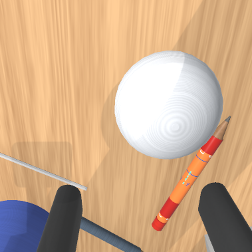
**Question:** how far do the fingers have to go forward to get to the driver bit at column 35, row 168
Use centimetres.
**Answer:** roughly 5.8 centimetres

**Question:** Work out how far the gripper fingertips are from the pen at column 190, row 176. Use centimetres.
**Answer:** roughly 6.6 centimetres

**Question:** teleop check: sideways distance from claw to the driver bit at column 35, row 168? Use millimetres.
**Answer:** left by 73 millimetres

